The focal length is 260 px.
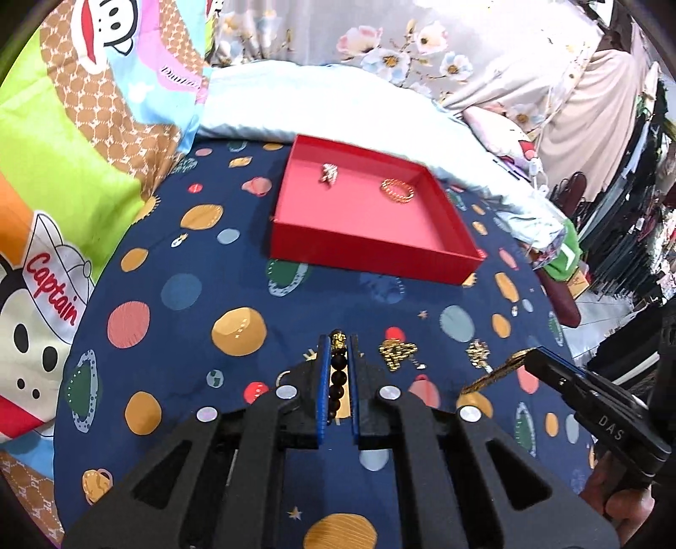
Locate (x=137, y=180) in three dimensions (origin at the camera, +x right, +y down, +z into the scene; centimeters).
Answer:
(-25.7, -12.0, 24.3)

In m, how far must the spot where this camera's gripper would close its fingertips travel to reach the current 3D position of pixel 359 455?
0.11

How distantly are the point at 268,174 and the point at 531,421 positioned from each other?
0.49 metres

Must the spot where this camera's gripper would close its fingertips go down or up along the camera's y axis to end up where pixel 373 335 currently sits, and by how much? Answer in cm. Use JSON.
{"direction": "down", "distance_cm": 2.3}

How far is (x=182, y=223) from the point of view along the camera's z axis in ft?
0.85

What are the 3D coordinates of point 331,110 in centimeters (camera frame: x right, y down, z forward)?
(-1.7, -40.6, 55.0)

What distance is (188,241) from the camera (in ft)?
0.81

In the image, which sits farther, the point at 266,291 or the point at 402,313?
the point at 402,313

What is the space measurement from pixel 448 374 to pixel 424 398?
0.133ft

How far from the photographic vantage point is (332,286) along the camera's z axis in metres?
0.26

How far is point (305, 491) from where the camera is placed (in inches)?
5.38

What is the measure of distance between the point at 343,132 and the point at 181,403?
1.644 feet

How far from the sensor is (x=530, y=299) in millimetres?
356

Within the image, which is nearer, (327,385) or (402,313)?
(327,385)

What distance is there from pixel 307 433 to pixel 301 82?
0.97 meters

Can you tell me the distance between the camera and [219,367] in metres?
0.18

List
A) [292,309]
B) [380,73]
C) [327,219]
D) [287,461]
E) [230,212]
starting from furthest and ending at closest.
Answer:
[380,73], [327,219], [230,212], [292,309], [287,461]

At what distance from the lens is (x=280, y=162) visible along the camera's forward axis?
1.286 ft

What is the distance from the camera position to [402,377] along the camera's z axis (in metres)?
0.22

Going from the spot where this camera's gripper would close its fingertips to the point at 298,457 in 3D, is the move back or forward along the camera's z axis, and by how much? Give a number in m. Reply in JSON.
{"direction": "forward", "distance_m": 0.022}

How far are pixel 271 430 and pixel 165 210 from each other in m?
0.31

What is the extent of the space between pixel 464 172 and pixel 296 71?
30.44 inches

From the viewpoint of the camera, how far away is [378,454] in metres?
0.17

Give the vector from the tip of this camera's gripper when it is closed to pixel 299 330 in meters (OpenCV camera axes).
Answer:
(-0.034, 0.014, 0.090)

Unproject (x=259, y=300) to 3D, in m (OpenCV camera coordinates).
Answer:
(-0.072, 0.024, 0.228)

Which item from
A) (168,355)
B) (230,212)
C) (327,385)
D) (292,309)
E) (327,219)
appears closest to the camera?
(327,385)

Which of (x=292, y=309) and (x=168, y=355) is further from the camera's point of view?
(x=292, y=309)
